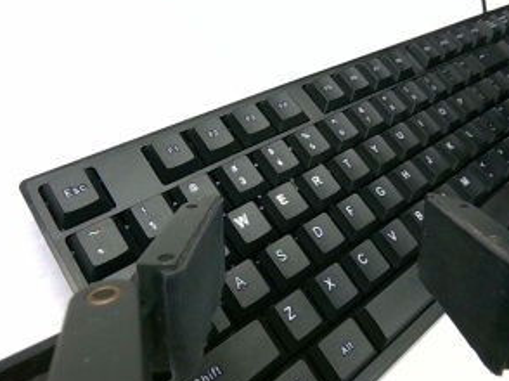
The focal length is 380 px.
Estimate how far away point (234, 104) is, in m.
0.171
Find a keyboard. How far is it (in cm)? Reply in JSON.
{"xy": [321, 156], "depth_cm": 17.0}
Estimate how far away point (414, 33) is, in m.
0.278
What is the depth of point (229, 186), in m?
0.150
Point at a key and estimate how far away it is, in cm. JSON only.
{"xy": [75, 193], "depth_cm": 13.0}
